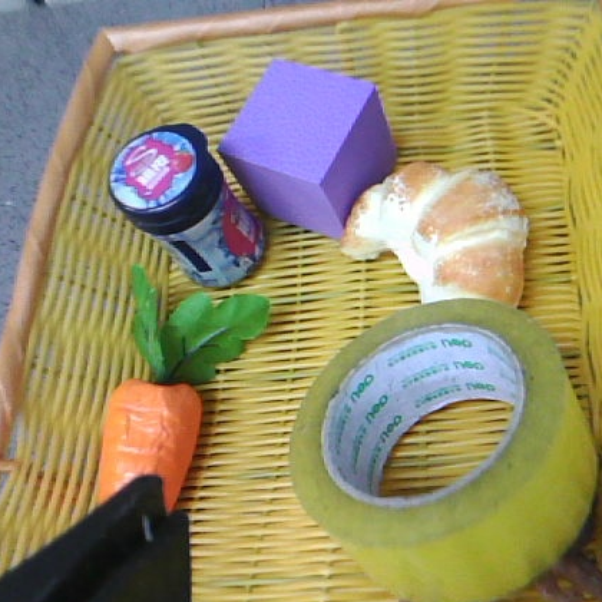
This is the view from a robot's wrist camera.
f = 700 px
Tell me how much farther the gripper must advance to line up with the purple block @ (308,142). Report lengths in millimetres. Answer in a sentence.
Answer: Along the gripper's pointing direction, the purple block @ (308,142) lies ahead of the fingertips by 244 mm.
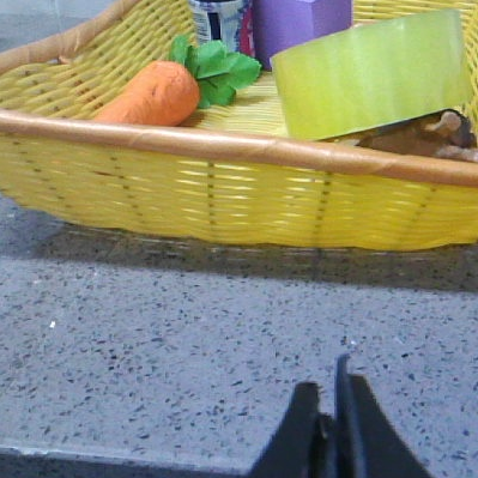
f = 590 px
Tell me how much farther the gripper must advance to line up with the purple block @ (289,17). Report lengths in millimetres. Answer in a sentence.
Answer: Along the gripper's pointing direction, the purple block @ (289,17) lies ahead of the fingertips by 393 mm.
